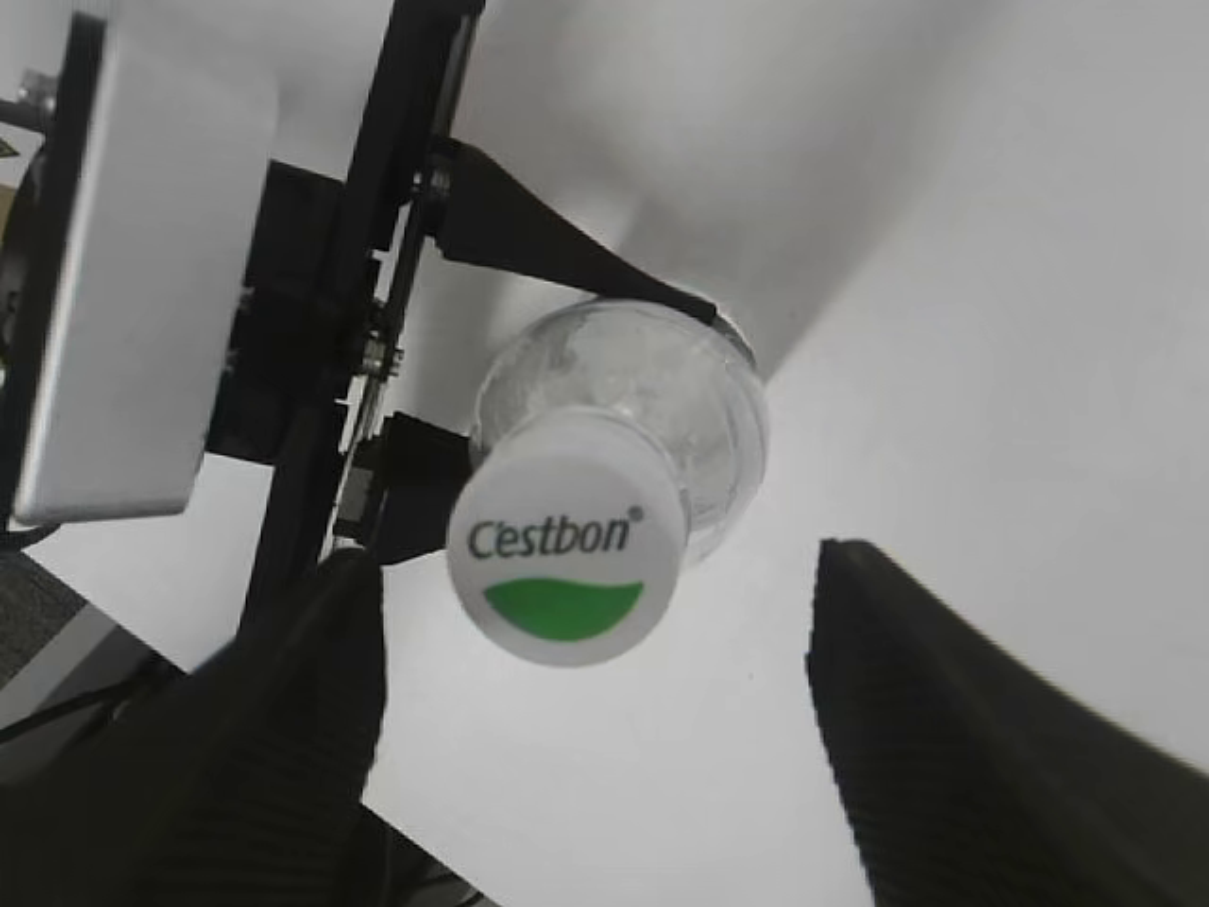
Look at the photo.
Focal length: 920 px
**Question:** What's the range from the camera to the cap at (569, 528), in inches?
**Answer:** 4.8 inches

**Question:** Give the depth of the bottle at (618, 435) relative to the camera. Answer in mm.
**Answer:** 129 millimeters

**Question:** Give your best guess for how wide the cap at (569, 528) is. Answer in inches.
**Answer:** 1.2 inches

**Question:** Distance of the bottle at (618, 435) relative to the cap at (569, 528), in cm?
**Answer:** 1.6 centimeters

